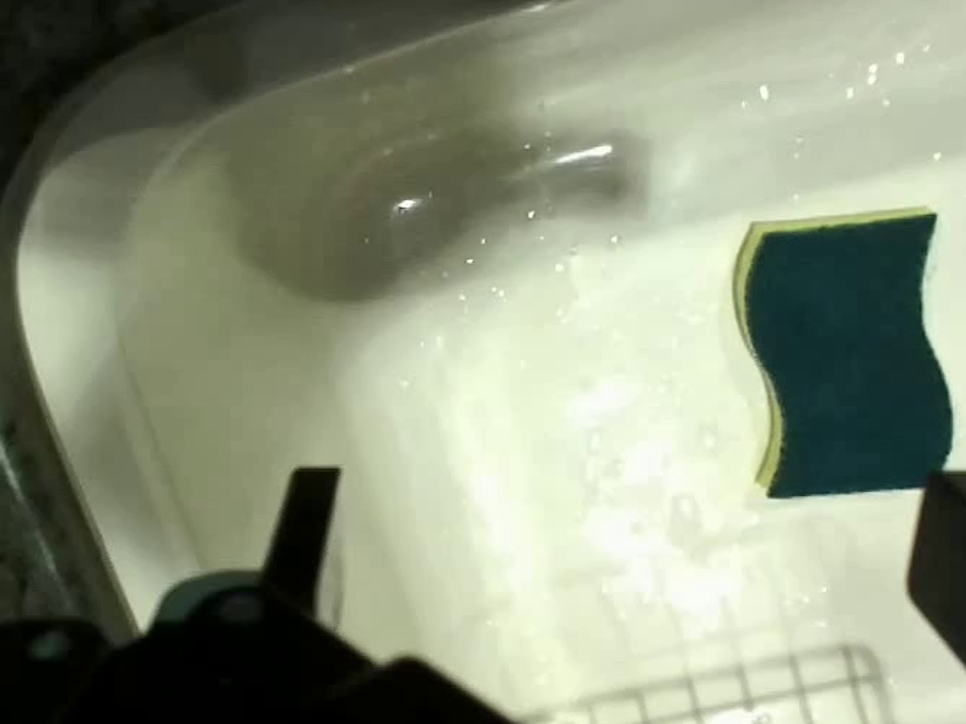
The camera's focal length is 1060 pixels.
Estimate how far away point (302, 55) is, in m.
0.24
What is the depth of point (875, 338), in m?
0.44
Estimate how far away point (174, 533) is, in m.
0.30
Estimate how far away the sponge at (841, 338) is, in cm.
47.0
